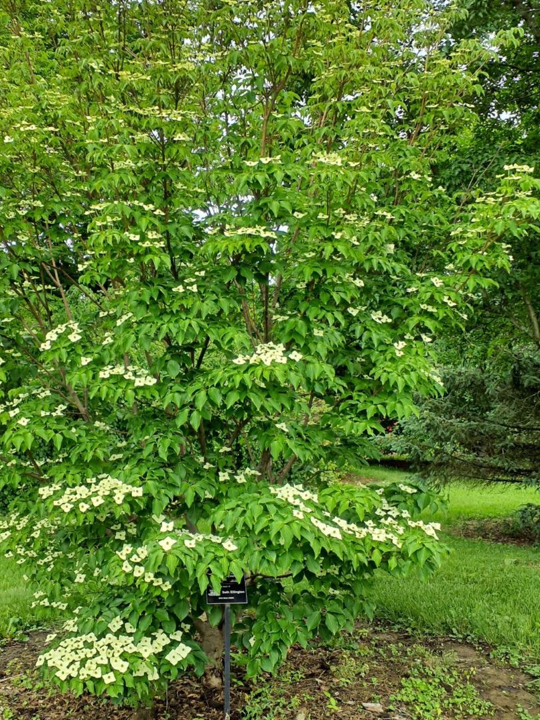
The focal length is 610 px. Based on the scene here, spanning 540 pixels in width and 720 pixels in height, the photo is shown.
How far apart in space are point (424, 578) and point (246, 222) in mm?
1861

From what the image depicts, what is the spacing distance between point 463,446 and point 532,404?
1145mm

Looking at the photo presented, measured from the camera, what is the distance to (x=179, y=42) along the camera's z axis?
303 centimetres

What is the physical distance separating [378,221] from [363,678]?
2.64 m

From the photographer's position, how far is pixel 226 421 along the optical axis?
3.54m

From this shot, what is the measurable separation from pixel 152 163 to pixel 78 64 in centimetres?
61

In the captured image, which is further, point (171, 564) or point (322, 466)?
point (322, 466)

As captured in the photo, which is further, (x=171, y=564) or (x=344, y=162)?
(x=344, y=162)

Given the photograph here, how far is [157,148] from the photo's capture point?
2.92m

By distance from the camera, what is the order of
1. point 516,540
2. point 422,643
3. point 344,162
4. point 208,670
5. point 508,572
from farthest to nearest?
1. point 516,540
2. point 508,572
3. point 422,643
4. point 208,670
5. point 344,162

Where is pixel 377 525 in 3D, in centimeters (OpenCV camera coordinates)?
(50, 79, 298)

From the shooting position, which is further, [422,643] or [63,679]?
[422,643]

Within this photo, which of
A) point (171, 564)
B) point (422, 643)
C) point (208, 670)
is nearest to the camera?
point (171, 564)

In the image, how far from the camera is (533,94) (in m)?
7.04

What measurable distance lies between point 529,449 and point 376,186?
21.8 ft

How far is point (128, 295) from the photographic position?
2818mm

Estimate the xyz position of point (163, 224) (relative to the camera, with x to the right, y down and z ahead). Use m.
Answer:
(-0.50, -0.64, 2.82)

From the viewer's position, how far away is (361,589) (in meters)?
3.12

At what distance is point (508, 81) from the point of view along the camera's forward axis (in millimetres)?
6961

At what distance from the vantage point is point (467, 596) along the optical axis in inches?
201

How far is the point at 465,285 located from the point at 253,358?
5.20 ft

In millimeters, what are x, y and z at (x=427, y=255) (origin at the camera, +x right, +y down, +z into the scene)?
(943, -633, 3770)

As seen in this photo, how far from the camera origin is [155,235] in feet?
8.91
